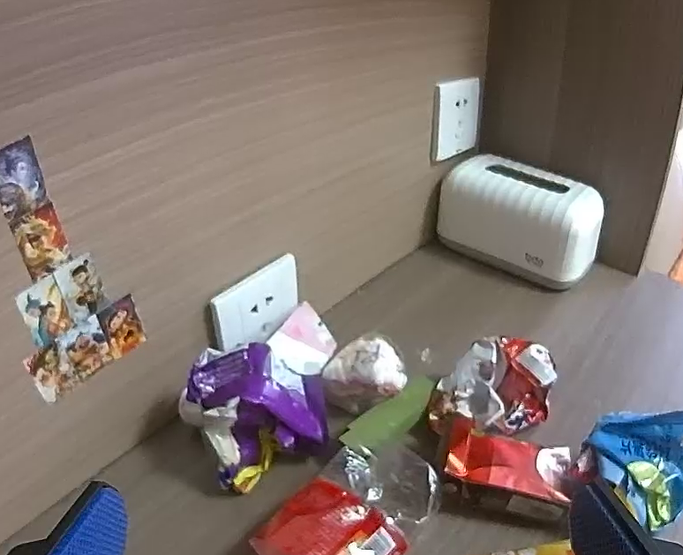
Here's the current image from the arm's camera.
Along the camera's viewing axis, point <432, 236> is 633 mm out.
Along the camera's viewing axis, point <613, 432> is 305 mm out.
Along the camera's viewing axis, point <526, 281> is 564 mm out.
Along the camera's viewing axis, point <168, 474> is 360 mm out.
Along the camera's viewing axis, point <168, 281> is 361 mm out.
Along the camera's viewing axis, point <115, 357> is 344 mm out.
